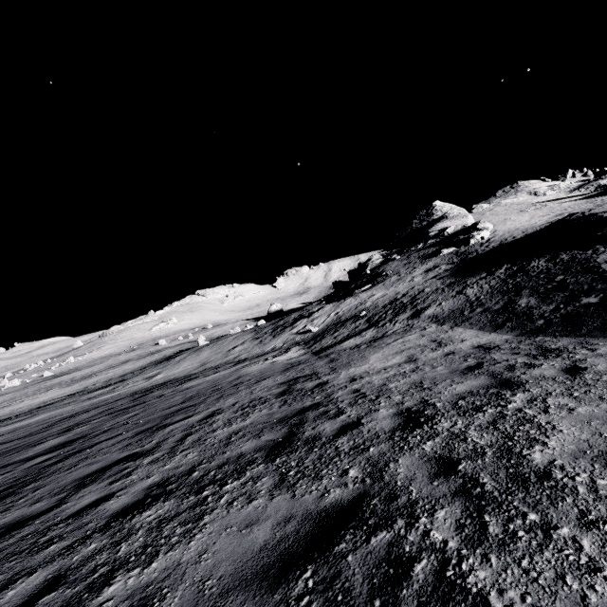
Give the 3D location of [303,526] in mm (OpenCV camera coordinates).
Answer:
(4, 2074, 2818)

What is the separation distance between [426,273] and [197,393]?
89.0 ft

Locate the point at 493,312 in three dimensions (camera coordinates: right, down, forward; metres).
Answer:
(8.28, 0.39, 13.21)

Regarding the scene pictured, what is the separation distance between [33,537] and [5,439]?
17.4 meters

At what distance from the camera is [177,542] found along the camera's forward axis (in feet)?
10.2

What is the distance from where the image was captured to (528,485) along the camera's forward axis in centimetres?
259

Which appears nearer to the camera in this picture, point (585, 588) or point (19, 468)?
point (585, 588)

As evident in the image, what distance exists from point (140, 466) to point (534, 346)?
9592mm

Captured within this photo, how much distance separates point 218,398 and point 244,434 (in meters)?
4.77

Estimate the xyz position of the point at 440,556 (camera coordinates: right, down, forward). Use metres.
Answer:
(0.95, 1.75, 2.10)

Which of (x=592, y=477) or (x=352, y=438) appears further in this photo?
(x=352, y=438)

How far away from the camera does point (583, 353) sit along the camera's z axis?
628 cm

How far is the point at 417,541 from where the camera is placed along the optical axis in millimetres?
2289

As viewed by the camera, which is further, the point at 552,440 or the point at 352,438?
the point at 352,438

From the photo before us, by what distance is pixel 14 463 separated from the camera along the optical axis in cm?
943

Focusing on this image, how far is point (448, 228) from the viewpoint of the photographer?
5216 centimetres

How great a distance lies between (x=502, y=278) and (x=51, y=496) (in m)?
21.2

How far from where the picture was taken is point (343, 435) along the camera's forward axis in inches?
187

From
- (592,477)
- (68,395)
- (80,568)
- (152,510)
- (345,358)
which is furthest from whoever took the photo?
(68,395)

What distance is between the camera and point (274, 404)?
806 centimetres

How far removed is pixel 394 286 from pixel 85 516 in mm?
30368

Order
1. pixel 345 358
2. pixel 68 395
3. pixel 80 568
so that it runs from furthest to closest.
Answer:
pixel 68 395, pixel 345 358, pixel 80 568

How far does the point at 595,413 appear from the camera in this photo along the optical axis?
3607 millimetres
